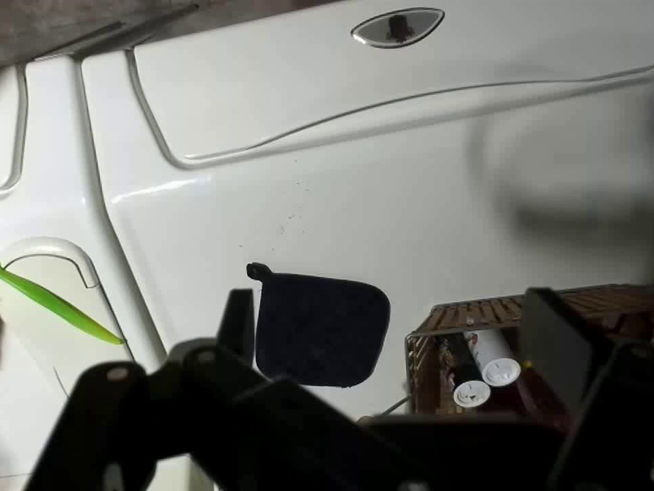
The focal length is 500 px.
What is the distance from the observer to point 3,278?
533 millimetres

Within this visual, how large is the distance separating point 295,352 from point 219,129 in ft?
0.951

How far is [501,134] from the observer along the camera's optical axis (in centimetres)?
48.1

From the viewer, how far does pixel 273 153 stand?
1.570ft

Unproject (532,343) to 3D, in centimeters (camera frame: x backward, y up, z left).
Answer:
(-15.7, -3.0, -6.3)

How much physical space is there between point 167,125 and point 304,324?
0.276 m

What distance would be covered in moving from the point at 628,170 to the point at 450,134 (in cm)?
18.2

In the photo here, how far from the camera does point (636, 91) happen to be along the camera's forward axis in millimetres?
467

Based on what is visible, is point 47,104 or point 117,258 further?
point 117,258

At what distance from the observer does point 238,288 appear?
56.5 cm

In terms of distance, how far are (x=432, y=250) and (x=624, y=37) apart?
0.829ft

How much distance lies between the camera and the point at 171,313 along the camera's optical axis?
22.82 inches

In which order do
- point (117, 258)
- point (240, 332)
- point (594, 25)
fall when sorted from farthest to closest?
point (117, 258)
point (594, 25)
point (240, 332)

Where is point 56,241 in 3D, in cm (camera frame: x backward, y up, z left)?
(-52.2, 0.4, 29.2)

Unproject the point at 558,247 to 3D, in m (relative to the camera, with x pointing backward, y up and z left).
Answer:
(-0.552, -0.002, -0.247)

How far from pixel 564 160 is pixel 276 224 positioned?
288 millimetres

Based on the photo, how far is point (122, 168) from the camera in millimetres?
489

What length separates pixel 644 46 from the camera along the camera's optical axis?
45.3 cm

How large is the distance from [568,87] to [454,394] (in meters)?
0.324

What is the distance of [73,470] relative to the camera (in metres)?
0.079

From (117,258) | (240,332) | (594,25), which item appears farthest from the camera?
(117,258)

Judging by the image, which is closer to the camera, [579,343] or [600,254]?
[579,343]
